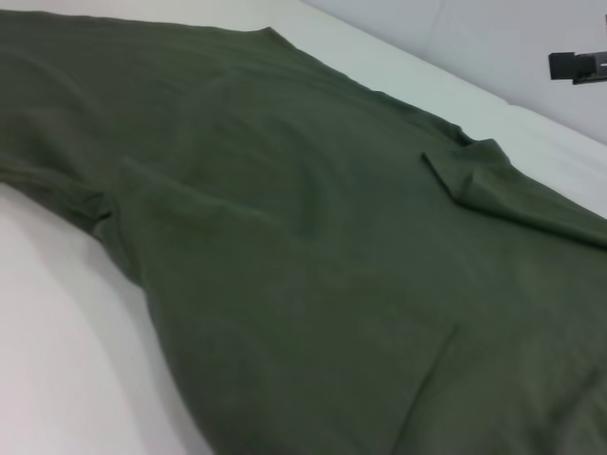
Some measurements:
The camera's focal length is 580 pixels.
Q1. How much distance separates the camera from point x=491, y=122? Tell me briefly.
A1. Point x=491, y=122 sits 78.9 cm from the camera.

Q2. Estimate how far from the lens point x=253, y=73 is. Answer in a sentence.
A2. From where the picture was taken, point x=253, y=73 is about 66.2 cm away.

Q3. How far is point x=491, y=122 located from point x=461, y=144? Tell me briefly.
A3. The distance from point x=491, y=122 to point x=461, y=144 is 18.9 cm.

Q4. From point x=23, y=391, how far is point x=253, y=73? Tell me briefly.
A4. Point x=23, y=391 and point x=253, y=73 are 50.7 cm apart.

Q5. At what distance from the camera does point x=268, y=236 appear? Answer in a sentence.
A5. From the look of it, point x=268, y=236 is 34.8 cm from the camera.

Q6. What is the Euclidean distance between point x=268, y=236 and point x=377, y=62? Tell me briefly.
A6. The distance of point x=268, y=236 from point x=377, y=62 is about 64.7 cm.

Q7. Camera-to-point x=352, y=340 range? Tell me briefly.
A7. The range from the camera to point x=352, y=340 is 29.1 cm.

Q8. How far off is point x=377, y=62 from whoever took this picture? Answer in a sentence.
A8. From the look of it, point x=377, y=62 is 91.7 cm from the camera.

